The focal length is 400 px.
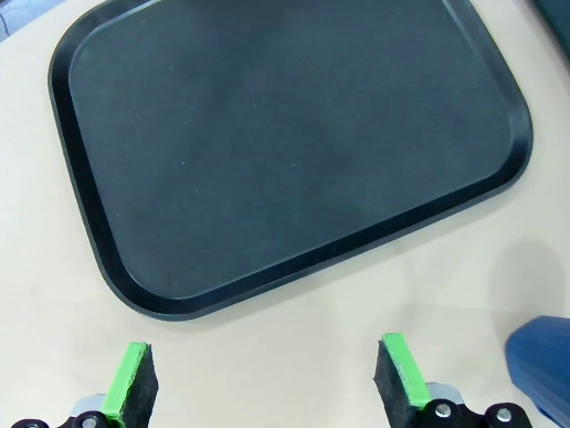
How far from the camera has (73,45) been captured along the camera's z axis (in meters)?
0.287

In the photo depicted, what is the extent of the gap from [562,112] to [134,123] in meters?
0.358

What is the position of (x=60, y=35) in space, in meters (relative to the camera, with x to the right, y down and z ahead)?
(-0.199, -0.164, 0.296)

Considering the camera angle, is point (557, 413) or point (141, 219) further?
point (141, 219)

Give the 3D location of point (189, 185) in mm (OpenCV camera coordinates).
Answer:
(-68, -21, 278)

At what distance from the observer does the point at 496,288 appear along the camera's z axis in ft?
0.897

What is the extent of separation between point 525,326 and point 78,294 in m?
0.348

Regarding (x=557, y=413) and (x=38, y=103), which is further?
(x=38, y=103)

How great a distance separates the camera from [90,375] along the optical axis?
0.269 m

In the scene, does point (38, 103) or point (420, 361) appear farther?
point (38, 103)

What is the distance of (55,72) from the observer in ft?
0.913

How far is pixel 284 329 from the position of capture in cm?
27.2

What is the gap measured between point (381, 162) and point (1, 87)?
33.9cm

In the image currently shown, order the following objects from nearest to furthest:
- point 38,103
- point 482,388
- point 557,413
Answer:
point 557,413, point 482,388, point 38,103

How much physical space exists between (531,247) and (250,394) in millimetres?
245

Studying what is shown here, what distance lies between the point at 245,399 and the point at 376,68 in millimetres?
264

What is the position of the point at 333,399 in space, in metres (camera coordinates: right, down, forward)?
(0.036, 0.134, 0.267)

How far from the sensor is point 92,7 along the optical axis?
11.71 inches

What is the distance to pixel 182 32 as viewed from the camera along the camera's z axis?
29.0 cm

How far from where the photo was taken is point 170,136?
11.10 inches

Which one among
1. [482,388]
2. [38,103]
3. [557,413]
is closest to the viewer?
[557,413]

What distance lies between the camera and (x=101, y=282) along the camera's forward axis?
0.276 metres

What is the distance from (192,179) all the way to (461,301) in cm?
21.5
